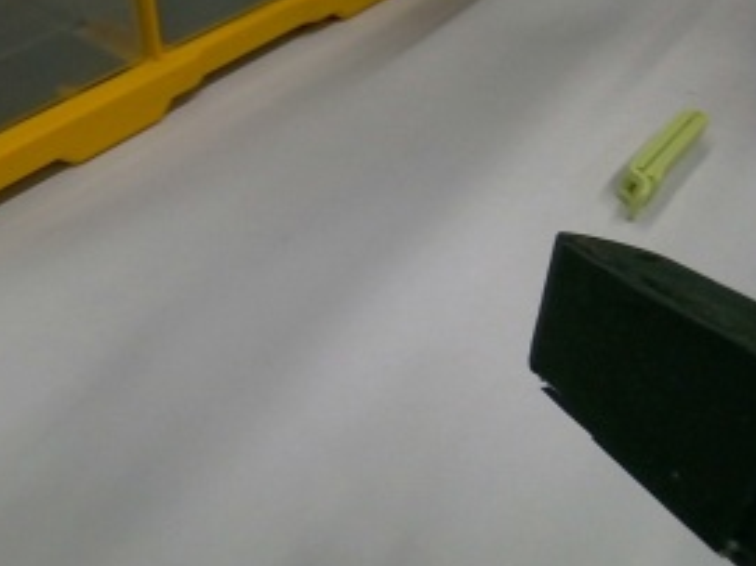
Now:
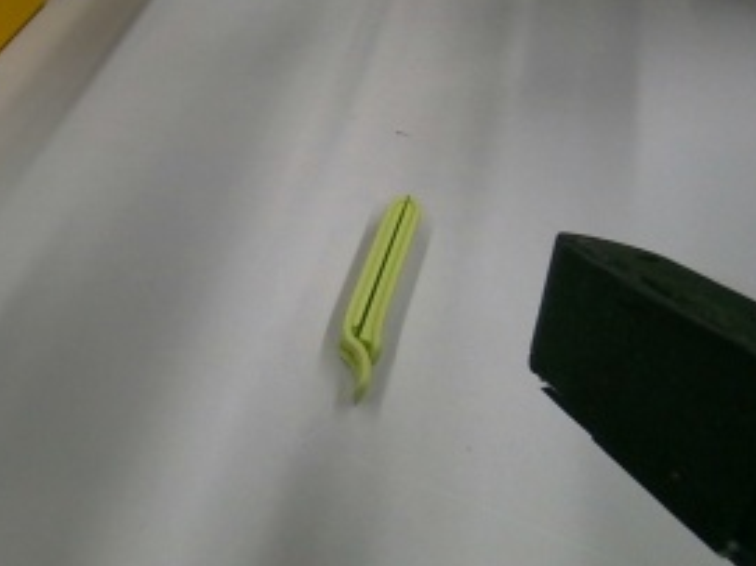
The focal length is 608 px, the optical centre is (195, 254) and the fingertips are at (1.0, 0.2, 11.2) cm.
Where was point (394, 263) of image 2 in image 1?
[681, 141]
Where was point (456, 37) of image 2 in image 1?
out of view
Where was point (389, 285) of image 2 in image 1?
[675, 149]
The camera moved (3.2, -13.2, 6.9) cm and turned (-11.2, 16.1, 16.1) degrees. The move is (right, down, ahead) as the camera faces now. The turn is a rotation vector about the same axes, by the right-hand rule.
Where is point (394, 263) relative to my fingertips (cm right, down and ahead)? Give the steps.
In image 1: (681, 141)
Lens distortion: small
Corrected for the turn = (681, 141) rotated by (11.2, -16.1, -16.1) degrees = (413, -59)
Disparity in y = -59 - 263 = -322 px
Pixels from centre = -59 - 254 = -313 px
Depth = (focal length * move down - pixels from centre * move ahead) / disparity = (608 * (-13.2) - (-313) * 6.9) / (-322) = (-8025.6 - (-2159.7)) / (-322) = -5865.9 / (-322) = 18.2 cm
Right of the camera = (x - centre x) * depth / focal length = (394 - 195) * 18.2 / 608 = 6.0 cm
Down from the camera = (y - centre y) * depth / focal length = (263 - 254) * 18.2 / 608 = 0.3 cm
From the fingertips = (right, down, depth) - fingertips = (6.0, 0.3, 18.2) - (1.0, 0.2, 11.2) = (5.0, 0.1, 7.0) cm
Between the fingers? no
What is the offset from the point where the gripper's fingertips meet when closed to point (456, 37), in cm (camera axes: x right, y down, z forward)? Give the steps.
In image 1: out of view, so can't triangulate
Depth by eye ≈ 25.0 cm
Right of the camera = (x - centre x) * depth / focal length = (456 - 195) * 25.0 / 608 = 10.7 cm
Down from the camera = (y - centre y) * depth / focal length = (37 - 254) * 25.0 / 608 = -8.9 cm
From the fingertips = (right, down, depth) - fingertips = (10.7, -8.9, 25.0) - (1.0, 0.2, 11.2) = (9.7, -9.1, 13.8) cm
Between the fingers? no
